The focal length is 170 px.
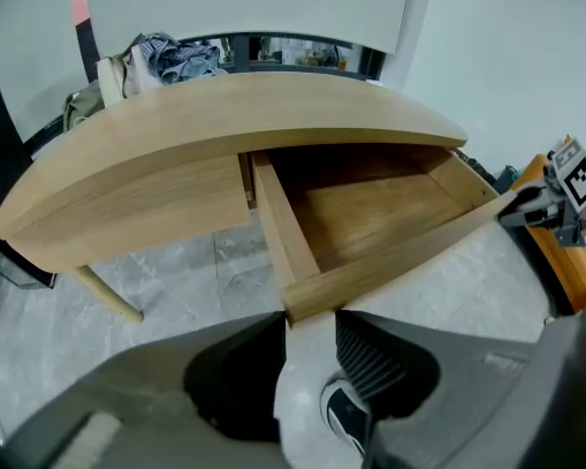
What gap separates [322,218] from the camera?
17.2cm

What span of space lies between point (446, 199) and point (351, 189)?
0.175 meters

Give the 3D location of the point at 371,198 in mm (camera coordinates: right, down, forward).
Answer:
(94, -42, 193)

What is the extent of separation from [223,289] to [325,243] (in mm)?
433

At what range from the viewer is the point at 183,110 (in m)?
0.149

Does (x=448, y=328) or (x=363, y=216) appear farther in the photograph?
(x=448, y=328)

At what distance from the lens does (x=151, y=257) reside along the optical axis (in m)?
0.520

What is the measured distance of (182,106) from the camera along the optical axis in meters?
0.158

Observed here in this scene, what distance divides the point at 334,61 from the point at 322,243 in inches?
138.40

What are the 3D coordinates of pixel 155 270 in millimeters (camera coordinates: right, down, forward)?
(-457, 126, 498)

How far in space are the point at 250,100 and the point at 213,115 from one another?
0.190 ft

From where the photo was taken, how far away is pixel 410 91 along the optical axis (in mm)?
739

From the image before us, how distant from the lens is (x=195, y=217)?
0.599ft

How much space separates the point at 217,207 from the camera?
183 millimetres

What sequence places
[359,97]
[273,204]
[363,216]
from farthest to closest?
[359,97] → [363,216] → [273,204]

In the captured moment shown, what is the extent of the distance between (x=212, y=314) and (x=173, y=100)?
493mm

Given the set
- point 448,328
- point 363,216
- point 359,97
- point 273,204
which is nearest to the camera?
point 273,204

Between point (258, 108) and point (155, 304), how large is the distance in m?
0.591

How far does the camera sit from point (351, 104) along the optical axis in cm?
18.0

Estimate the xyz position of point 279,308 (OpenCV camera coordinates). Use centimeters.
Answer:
(-3.9, 20.6, 46.7)

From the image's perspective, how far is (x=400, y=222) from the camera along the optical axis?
0.199m

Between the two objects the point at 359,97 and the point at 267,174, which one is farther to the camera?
the point at 359,97

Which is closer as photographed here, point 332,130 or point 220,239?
point 332,130
